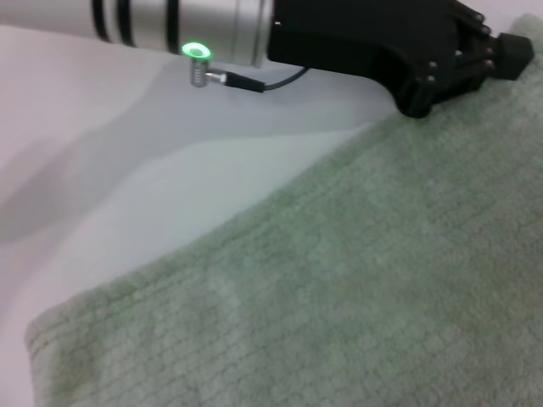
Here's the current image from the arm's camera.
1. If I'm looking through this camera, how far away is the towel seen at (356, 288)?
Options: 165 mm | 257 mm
257 mm
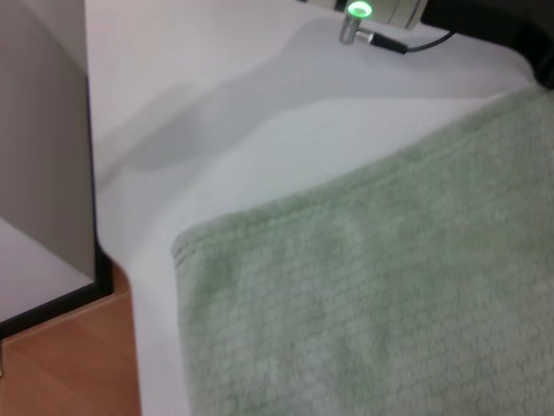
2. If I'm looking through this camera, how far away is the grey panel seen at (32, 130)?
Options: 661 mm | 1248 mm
1248 mm
